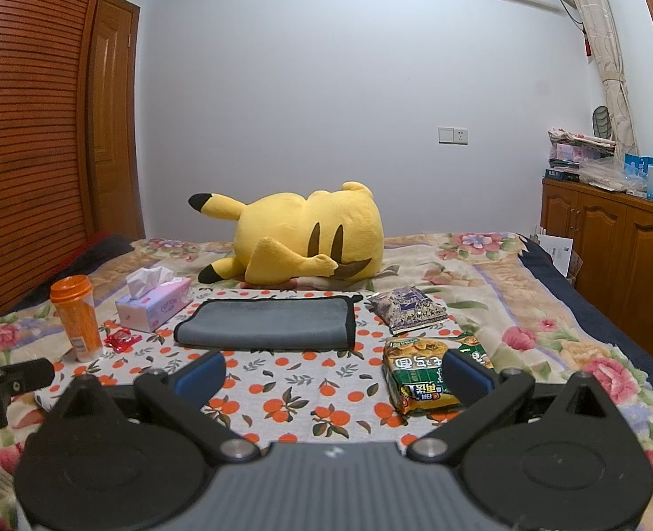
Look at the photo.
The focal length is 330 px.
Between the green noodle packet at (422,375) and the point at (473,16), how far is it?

2053 millimetres

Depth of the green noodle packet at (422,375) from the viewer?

359 millimetres

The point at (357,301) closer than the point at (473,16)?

Yes

